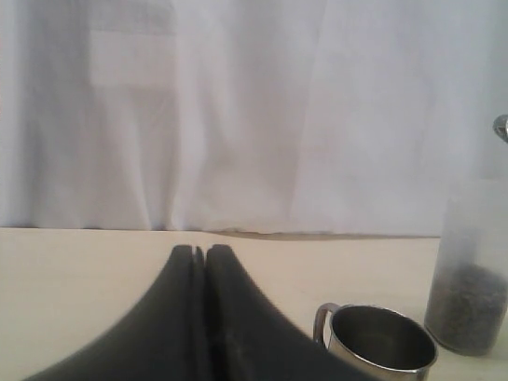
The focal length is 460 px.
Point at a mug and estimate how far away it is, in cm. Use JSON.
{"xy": [384, 344], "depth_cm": 40.4}
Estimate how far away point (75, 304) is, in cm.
51.5
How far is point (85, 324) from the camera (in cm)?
48.2
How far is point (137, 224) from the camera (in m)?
0.696
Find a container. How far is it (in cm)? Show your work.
Position in the image: (467, 304)
Endpoints: (458, 352), (491, 181)
Size in the image = sqrt((491 - 458)^2 + (352 - 181)^2) = 174 px
Physical size ≈ 18.1 cm
Depth = focal length * physical size / size in the image = 460 * 18.1 / 174 = 47.9 cm
